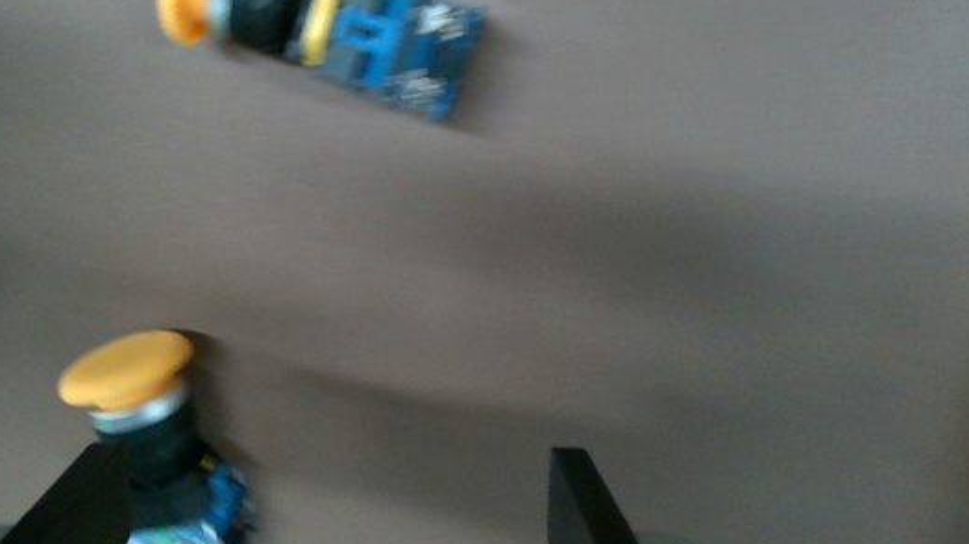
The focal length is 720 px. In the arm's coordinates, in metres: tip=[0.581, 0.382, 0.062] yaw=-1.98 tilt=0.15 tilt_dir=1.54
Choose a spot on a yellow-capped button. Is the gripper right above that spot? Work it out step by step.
Yellow-capped button: at (132, 370)
Going straight down, the gripper lands at: (384, 357)
Offset right in the picture ≈ -0.073 m
Offset up in the picture ≈ 0.002 m
Picture right, in the arm's axes = (cos(yaw), sin(yaw)) = (cos(-1.98), sin(-1.98)) = (-0.398, -0.917)
Picture up, in the arm's axes = (-sin(yaw), cos(yaw)) = (0.917, -0.398)
Move = offset right × picture right + offset up × picture up = -0.073 × (-0.398, -0.917) + 0.002 × (0.917, -0.398) = (0.031, 0.066) m
Goal = tip + move = (0.581, 0.382) + (0.031, 0.066) = (0.612, 0.448) m
Length of the move = √(0.031² + 0.066²) = 0.073 m
Lined up (within 0.02 m)? 0.073 ≥ 0.02, so no
